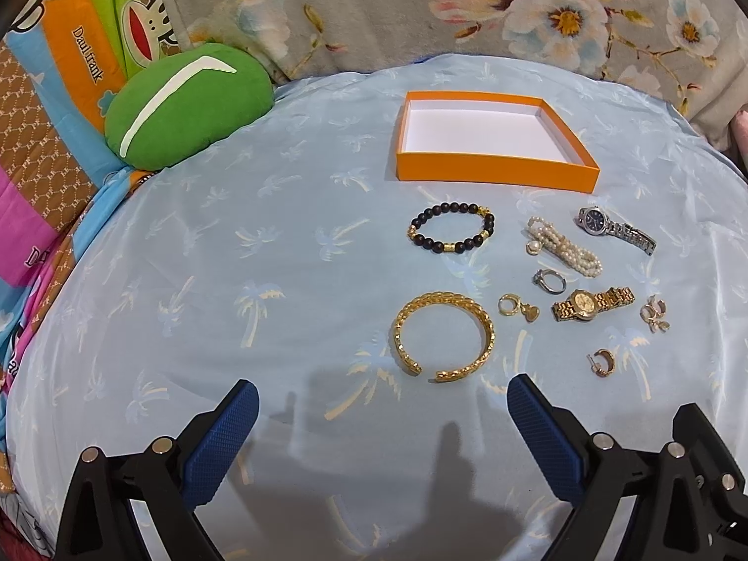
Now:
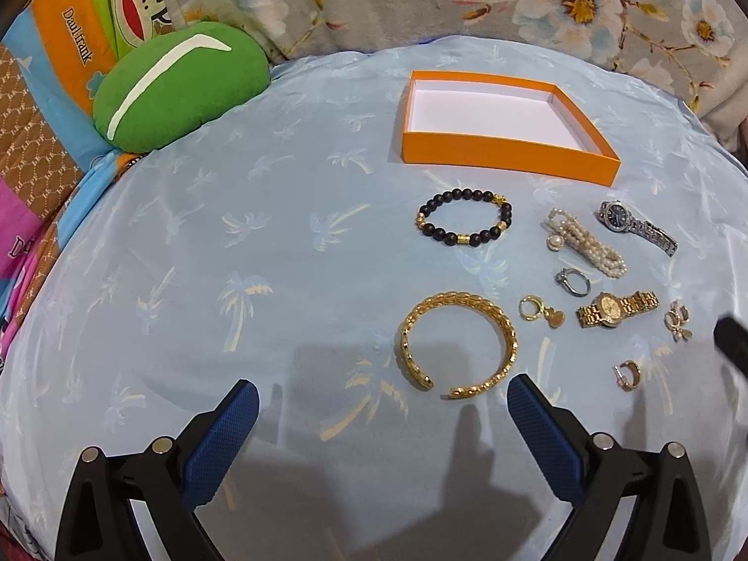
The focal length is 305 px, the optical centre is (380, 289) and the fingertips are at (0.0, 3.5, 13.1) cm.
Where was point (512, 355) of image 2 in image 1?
[490, 344]
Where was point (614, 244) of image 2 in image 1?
[591, 246]
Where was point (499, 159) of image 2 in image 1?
[486, 174]
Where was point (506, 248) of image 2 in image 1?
[488, 254]
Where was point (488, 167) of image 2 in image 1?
[476, 182]
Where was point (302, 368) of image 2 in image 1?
[309, 360]
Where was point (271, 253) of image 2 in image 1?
[282, 263]
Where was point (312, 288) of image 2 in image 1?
[318, 293]
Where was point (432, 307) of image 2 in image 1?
[421, 305]
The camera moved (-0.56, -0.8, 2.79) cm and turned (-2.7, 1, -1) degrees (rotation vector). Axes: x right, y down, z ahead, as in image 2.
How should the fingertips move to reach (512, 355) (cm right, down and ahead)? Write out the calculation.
Match in image 1: (490, 344)
Lens distortion: too large to triangulate
Estimated depth ~ 13.9 cm
Right of the camera ~ 6.6 cm
Down from the camera ~ 3.3 cm
From the fingertips = (right, down, depth) - fingertips = (6.6, 3.3, 13.9) - (0.0, 3.5, 13.1) = (6.6, -0.2, 0.8) cm
Is that point where the fingertips would close? no
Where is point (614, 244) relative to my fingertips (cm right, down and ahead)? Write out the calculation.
Match in image 1: (591, 246)
Lens distortion: too large to triangulate
Estimated depth ~ 18.2 cm
Right of the camera ~ 18.1 cm
Down from the camera ~ -3.5 cm
From the fingertips = (right, down, depth) - fingertips = (18.1, -3.5, 18.2) - (0.0, 3.5, 13.1) = (18.1, -7.0, 5.1) cm
Is that point where the fingertips would close? no
